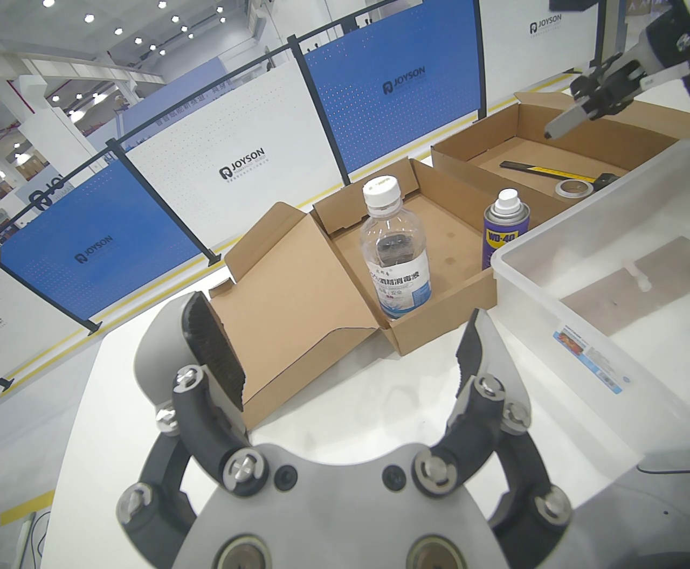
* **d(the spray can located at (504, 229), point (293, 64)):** 2.31 m.
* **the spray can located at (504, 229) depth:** 0.26 m.
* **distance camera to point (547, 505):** 0.06 m.
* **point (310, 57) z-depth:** 1.81 m.
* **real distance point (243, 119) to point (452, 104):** 1.85 m.
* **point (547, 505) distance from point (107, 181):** 2.78 m.
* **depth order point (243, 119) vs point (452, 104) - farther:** Point (452, 104).
